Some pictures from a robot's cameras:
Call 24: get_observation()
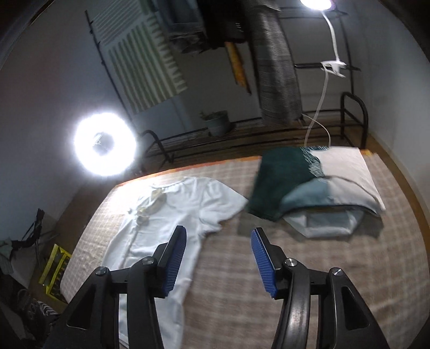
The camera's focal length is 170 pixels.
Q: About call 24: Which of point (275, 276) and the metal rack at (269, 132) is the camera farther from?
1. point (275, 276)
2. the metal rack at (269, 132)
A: 2. the metal rack at (269, 132)
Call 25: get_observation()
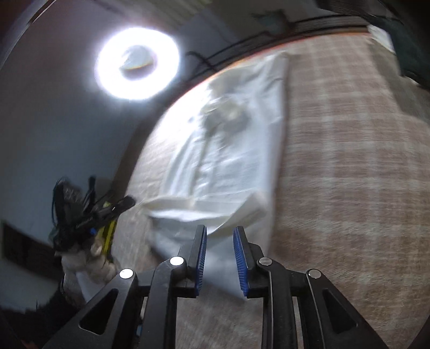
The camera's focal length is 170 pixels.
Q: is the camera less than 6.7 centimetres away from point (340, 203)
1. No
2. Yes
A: 1. No
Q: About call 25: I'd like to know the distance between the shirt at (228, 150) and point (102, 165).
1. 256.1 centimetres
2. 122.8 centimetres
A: 1. 256.1 centimetres
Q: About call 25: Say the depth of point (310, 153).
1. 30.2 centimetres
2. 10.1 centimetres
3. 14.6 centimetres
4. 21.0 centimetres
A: 3. 14.6 centimetres
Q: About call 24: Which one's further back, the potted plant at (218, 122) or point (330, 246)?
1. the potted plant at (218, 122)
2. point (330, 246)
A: 1. the potted plant at (218, 122)
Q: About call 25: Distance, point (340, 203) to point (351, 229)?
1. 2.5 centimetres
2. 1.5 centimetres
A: 1. 2.5 centimetres
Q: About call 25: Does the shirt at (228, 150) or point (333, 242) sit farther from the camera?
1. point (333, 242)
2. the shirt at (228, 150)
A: 2. the shirt at (228, 150)
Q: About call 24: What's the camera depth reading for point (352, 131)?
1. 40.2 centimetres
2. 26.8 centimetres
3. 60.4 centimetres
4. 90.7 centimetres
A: 4. 90.7 centimetres
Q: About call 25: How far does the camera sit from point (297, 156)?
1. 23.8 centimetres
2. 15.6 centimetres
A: 2. 15.6 centimetres
